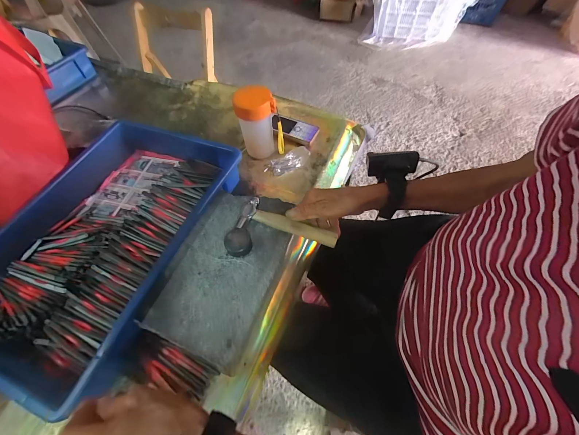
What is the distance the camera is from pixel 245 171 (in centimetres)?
54.1

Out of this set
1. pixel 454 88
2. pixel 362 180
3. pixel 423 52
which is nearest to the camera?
pixel 362 180

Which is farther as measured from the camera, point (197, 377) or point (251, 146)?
point (251, 146)

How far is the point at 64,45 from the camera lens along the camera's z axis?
72.1 cm

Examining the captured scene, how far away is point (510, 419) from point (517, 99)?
1806mm

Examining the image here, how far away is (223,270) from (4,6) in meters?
2.56

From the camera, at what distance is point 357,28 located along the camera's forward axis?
1986 mm

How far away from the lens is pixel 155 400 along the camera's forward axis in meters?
0.24

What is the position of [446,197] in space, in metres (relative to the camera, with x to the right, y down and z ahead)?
(0.208, -0.026, 0.347)

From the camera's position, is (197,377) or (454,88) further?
(454,88)

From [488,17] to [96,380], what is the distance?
2718 millimetres

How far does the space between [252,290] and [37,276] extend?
12.99 inches

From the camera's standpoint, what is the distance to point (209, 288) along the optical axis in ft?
1.17

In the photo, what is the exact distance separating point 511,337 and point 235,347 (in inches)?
10.66

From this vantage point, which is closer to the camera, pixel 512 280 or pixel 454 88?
pixel 512 280

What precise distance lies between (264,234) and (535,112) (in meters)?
1.68

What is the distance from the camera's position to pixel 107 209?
0.50 m

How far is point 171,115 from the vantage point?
0.66 meters

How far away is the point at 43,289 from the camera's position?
15.17 inches

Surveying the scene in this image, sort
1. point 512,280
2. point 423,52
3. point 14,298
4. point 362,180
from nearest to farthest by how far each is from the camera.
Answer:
point 512,280 < point 14,298 < point 362,180 < point 423,52

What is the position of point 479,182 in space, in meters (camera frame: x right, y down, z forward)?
(0.242, -0.044, 0.334)

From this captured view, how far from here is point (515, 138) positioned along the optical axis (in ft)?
4.12

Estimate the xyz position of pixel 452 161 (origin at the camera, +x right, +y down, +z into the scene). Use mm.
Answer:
(759, -260, 1221)
